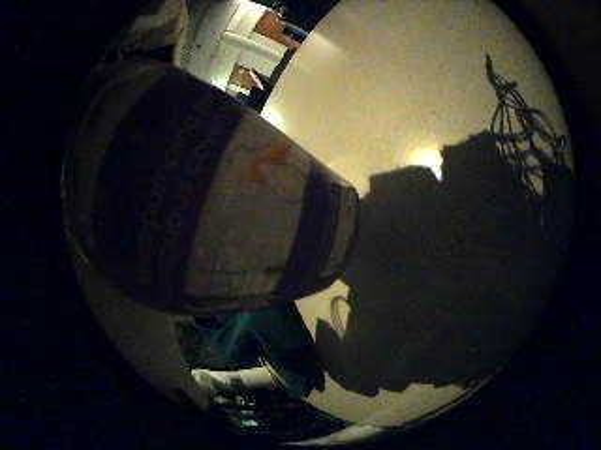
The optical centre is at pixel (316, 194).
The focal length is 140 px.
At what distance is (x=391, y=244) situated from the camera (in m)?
0.070

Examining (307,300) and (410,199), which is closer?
(410,199)

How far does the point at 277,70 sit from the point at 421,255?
476.6cm

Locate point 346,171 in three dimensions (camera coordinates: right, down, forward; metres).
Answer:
(0.021, -0.013, 0.109)

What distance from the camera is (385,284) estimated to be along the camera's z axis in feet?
0.216

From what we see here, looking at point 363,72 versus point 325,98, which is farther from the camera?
point 325,98

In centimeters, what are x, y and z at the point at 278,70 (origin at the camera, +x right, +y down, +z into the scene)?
(-112.9, -331.2, 314.5)

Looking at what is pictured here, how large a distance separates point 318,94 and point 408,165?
155 millimetres

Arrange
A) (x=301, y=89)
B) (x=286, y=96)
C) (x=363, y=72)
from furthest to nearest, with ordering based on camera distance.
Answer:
(x=286, y=96), (x=301, y=89), (x=363, y=72)

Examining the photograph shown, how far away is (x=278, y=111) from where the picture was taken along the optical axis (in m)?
0.292

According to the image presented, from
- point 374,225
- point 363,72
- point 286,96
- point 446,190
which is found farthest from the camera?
point 286,96

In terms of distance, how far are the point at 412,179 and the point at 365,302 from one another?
8.1cm

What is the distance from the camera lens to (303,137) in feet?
0.572

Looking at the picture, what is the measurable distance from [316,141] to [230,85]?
16.914 feet

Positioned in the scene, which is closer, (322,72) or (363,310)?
(363,310)

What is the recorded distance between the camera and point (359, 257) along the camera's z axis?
0.084 metres

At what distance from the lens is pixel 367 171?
9.4cm

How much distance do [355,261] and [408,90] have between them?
0.121m

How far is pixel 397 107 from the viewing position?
0.264ft

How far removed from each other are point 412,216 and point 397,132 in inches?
2.07

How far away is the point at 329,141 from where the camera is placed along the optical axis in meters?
0.132

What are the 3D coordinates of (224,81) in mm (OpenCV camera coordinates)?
(-3019, -3400, 3229)

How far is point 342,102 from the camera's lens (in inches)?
4.95
